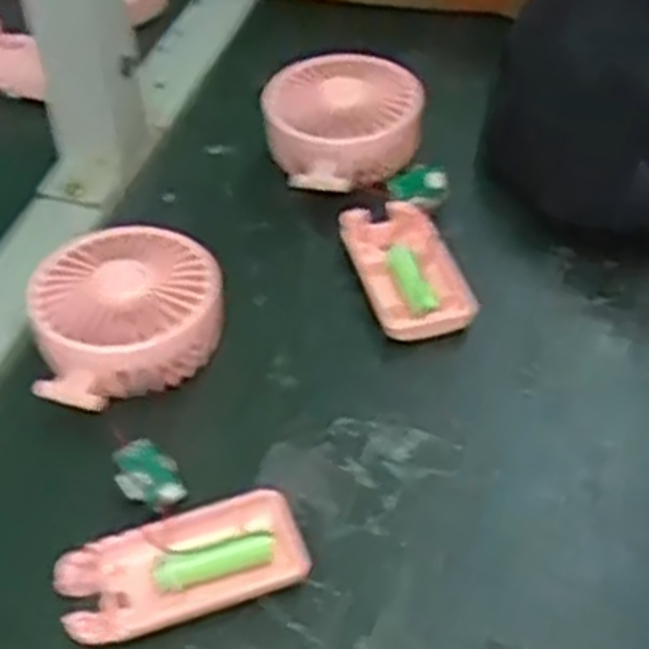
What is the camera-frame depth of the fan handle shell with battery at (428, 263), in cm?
54.3
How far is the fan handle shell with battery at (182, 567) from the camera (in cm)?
42.7
